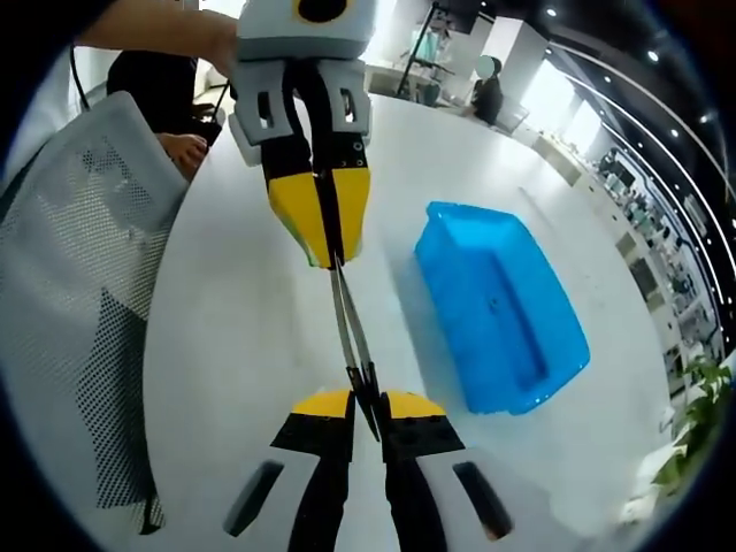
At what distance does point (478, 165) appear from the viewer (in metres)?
0.42

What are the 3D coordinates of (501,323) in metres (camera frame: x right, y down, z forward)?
(0.123, 0.039, 0.200)

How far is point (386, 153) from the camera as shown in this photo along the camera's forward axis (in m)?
0.33

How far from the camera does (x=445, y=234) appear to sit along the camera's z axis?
17.0 centimetres

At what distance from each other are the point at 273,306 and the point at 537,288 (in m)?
0.24

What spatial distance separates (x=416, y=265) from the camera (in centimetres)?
21.5

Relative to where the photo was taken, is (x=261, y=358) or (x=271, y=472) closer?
(x=271, y=472)

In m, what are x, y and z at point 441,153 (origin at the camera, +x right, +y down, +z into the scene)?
(0.132, -0.237, 0.392)

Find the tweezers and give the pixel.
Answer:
[349, 322]

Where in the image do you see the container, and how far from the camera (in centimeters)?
(500,305), 21.2 centimeters

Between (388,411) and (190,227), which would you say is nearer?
(388,411)

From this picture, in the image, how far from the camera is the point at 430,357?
16.8 centimetres

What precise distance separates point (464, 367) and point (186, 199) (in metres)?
0.30

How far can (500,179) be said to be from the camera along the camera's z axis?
40.8 cm

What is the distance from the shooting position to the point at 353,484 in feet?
0.35

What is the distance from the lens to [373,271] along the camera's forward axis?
0.20m

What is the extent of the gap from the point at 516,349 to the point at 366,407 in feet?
0.52

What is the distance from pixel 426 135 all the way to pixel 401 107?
0.682 ft

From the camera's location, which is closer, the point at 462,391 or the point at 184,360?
the point at 184,360
